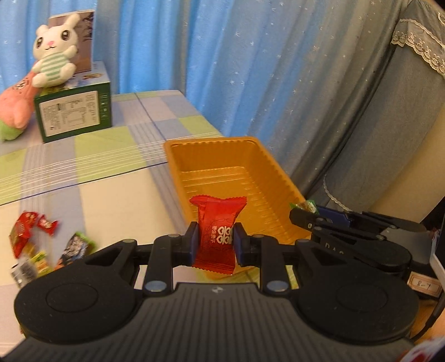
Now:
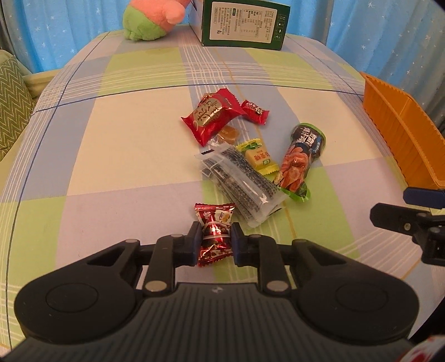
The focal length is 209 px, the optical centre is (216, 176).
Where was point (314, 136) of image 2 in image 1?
[80, 243]
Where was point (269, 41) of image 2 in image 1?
[97, 122]
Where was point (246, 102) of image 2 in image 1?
[41, 218]
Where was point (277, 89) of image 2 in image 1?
[80, 187]
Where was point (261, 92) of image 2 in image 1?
[64, 196]
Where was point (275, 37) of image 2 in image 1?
[102, 116]
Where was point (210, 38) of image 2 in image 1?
[47, 135]
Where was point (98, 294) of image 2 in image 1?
on the gripper
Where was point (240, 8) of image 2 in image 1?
[63, 101]
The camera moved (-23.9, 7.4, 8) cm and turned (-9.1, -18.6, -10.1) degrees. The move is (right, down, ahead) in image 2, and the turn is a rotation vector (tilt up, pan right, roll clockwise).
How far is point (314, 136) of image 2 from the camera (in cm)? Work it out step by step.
Same point in image 1: (80, 243)
Lens distortion: too large to triangulate
Depth by eye ≈ 23.1 cm
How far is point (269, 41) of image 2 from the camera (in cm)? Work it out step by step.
Same point in image 1: (97, 122)
Lens distortion: too large to triangulate
Depth by eye ≈ 41.2 cm
